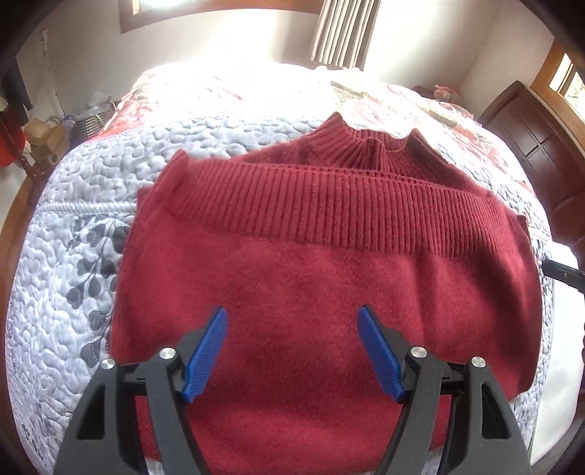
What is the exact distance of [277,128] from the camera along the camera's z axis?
9.39 inches

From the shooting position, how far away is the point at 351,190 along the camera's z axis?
0.19 metres

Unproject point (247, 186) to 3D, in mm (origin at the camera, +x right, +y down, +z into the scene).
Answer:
(-41, -57, 193)

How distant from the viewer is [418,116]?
760 mm

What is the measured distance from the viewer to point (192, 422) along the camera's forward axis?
0.417 ft

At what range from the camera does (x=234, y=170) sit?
200mm

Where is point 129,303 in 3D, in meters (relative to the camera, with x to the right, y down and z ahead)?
(-0.128, 0.042, 0.138)

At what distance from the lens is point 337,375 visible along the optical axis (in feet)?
0.49

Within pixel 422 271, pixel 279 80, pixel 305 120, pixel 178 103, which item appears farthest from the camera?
pixel 279 80

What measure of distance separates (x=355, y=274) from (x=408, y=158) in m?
0.15

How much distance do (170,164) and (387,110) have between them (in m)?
0.91

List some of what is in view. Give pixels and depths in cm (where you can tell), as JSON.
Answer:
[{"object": "dark red knit sweater", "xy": [311, 277], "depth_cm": 17.6}, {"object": "dark wooden cabinet", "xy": [529, 145]}, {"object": "grey-white quilt", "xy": [73, 255]}]

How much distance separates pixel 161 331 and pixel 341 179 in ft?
0.66

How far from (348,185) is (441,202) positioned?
0.336ft

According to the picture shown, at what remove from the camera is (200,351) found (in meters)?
0.08

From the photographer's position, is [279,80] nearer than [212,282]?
No

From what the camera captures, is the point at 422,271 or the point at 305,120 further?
the point at 305,120

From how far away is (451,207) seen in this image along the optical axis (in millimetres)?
189
